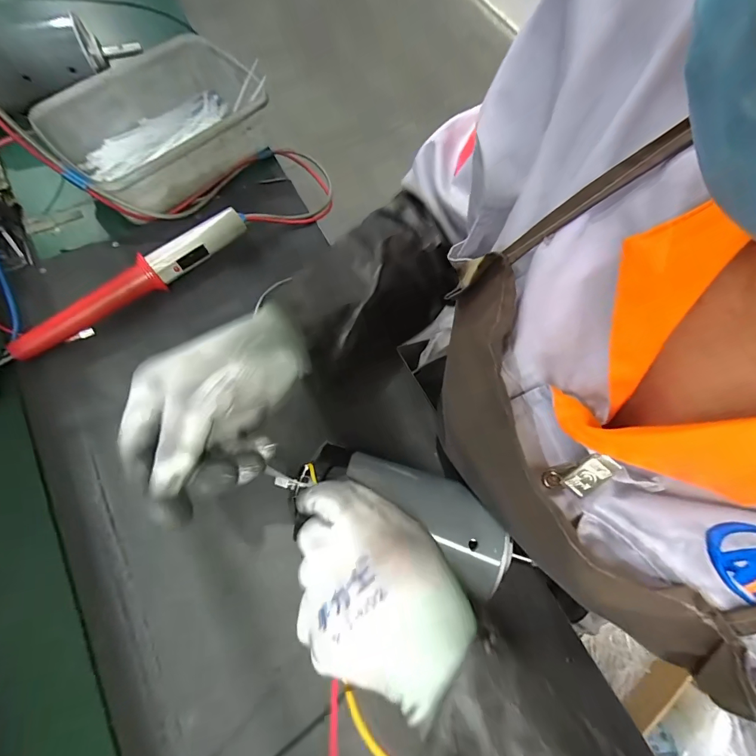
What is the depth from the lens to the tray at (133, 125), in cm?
45.7
